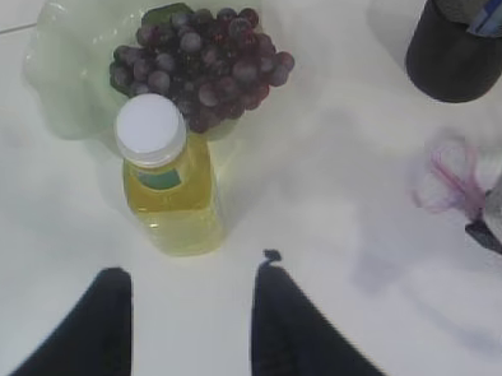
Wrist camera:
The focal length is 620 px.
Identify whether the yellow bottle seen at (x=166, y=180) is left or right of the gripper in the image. Left
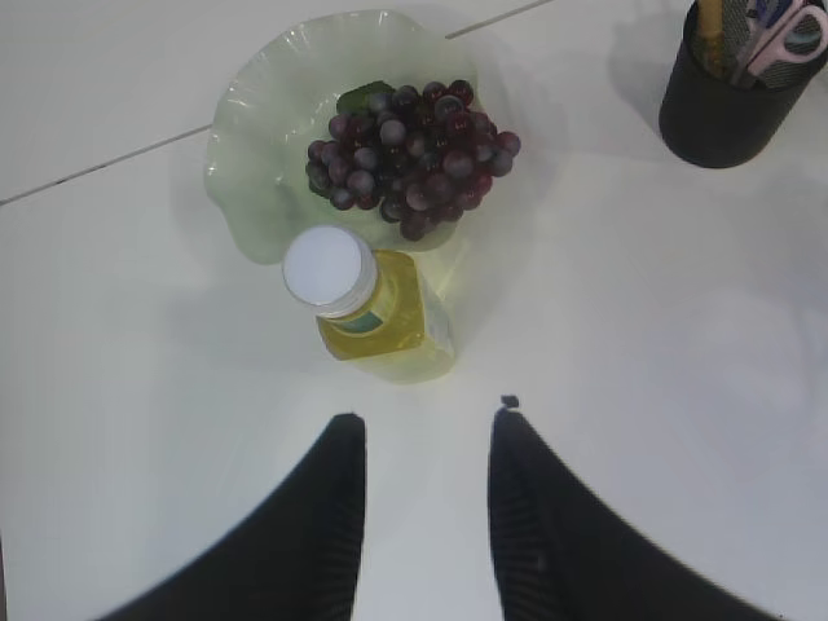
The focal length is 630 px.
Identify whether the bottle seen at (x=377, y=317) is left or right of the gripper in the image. Left
